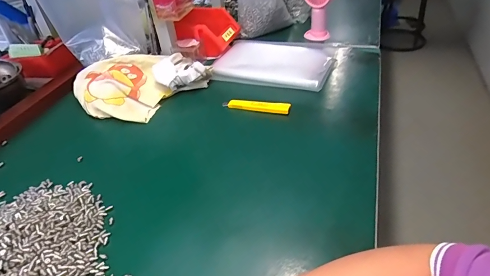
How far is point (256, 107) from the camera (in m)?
0.568
